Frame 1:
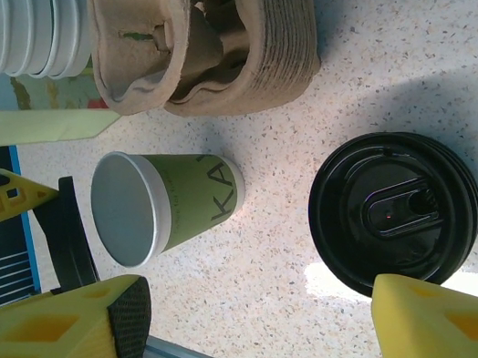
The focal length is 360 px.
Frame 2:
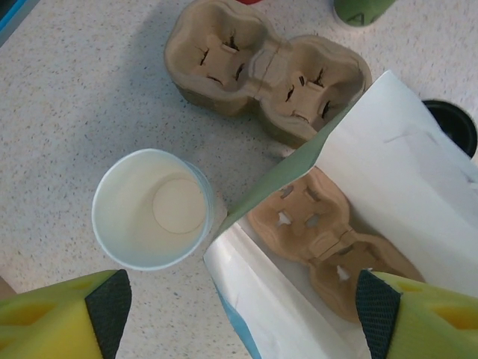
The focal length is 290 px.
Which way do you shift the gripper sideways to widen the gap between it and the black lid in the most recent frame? left
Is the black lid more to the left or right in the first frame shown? right
